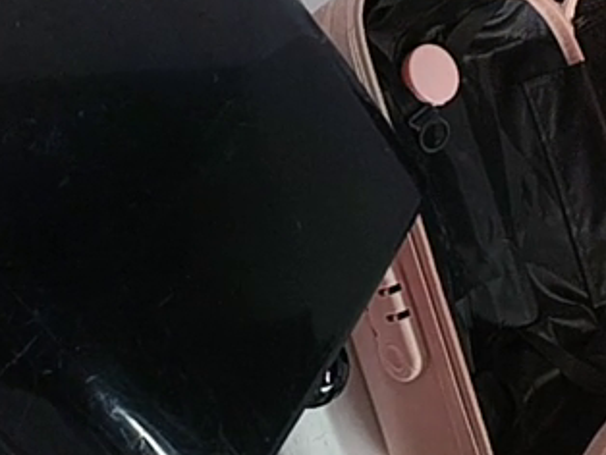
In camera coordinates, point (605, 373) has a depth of 24.9 inches.
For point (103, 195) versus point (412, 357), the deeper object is point (412, 357).
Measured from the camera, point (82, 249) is 5.9 inches away.
